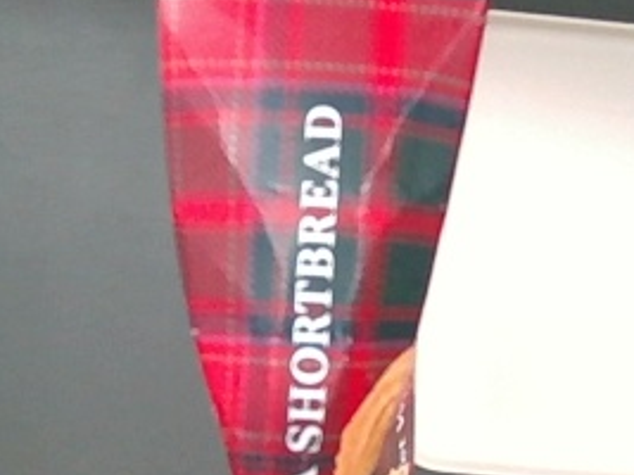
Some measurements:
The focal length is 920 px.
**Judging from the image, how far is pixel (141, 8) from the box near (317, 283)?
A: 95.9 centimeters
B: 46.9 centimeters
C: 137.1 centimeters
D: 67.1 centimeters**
B

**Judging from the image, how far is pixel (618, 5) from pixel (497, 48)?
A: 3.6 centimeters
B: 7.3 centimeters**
B

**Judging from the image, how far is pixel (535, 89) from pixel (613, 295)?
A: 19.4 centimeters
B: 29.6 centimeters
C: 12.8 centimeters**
C

